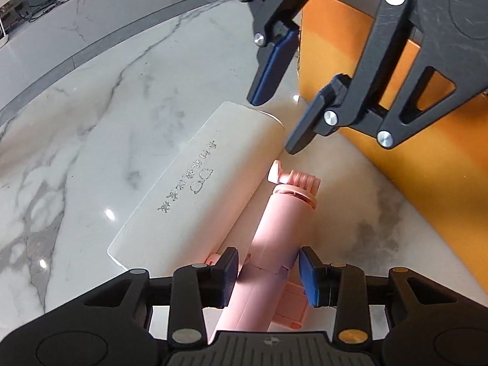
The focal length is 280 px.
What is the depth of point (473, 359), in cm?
4.2
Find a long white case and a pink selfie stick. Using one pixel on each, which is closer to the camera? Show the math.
Long white case: pixel (202, 191), depth ≈ 18.5 cm
Pink selfie stick: pixel (289, 206), depth ≈ 16.1 cm
Depths: 16.1 < 18.5
Closer to the camera: pink selfie stick
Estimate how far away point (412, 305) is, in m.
0.067
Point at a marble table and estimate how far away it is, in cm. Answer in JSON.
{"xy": [80, 122], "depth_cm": 27.1}
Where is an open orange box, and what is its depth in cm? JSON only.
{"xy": [459, 175], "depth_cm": 15.4}
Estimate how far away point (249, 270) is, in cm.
14.5
